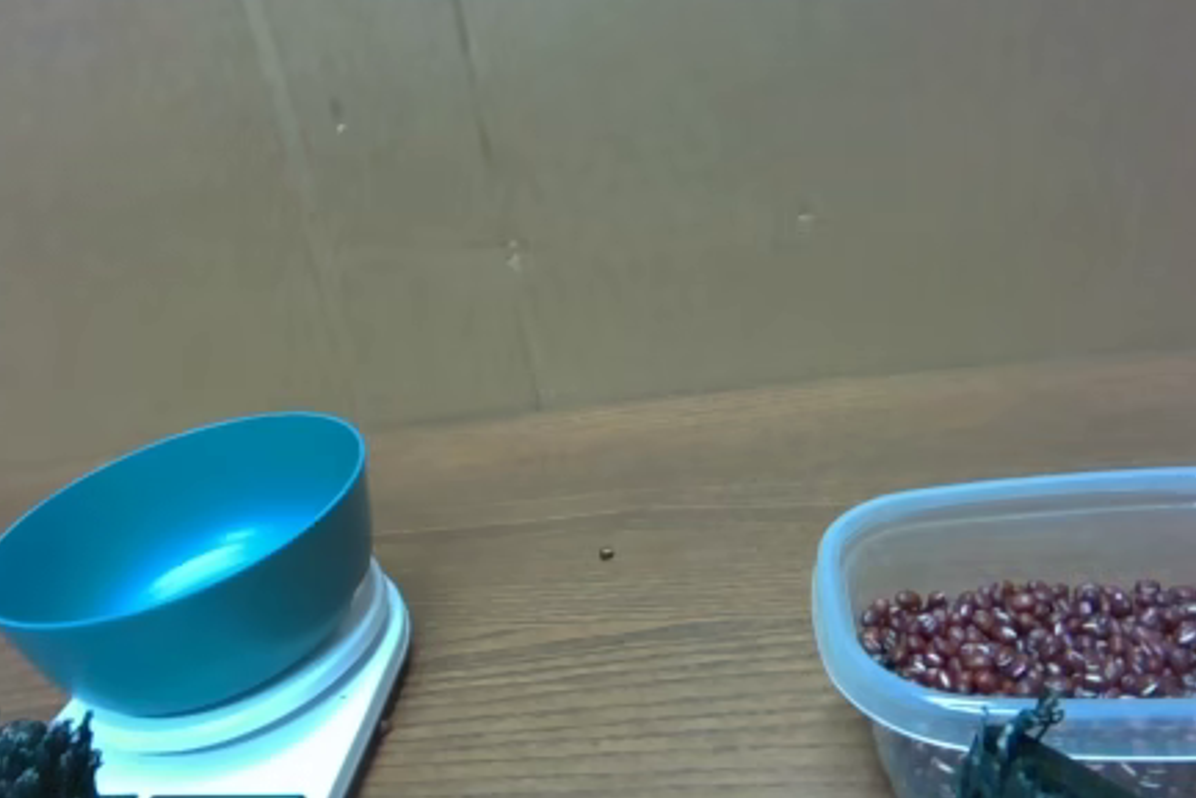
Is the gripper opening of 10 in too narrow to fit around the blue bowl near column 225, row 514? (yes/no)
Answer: no
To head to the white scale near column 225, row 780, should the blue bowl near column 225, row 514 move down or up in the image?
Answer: down
